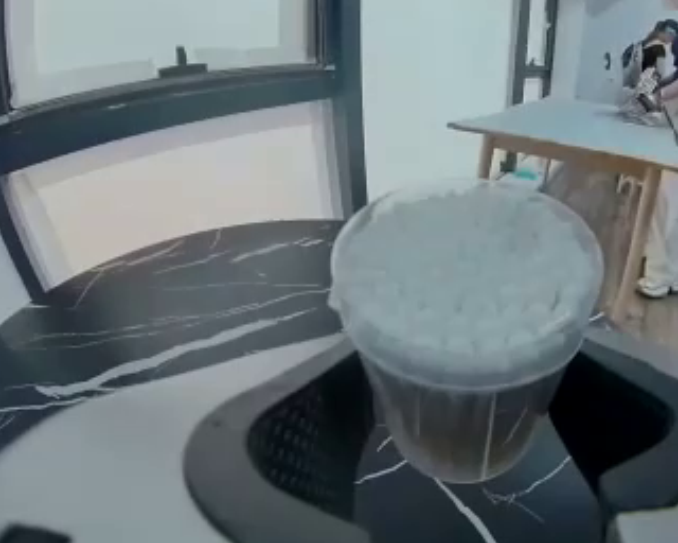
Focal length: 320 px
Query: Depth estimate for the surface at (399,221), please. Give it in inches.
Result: 3.4 in
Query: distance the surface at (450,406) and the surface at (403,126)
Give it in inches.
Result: 53.0 in
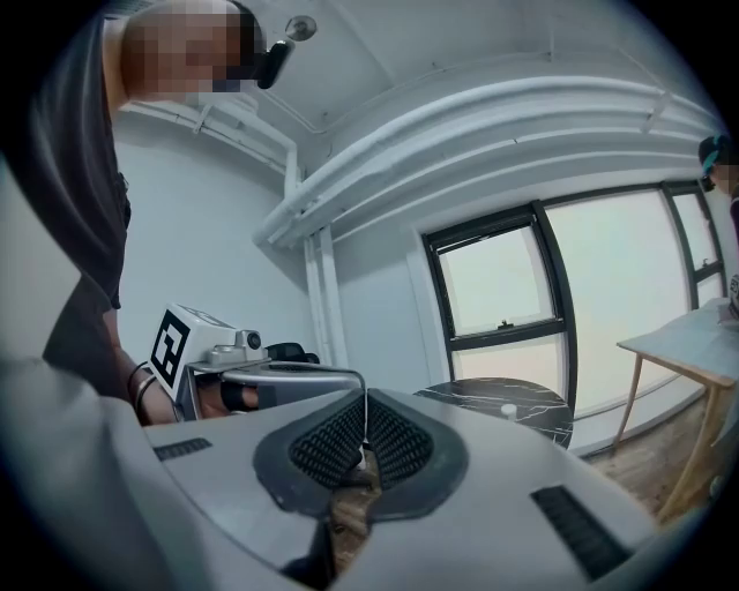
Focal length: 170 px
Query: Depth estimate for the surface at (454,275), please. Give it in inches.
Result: 50.7 in
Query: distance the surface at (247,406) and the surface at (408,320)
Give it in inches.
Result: 42.6 in
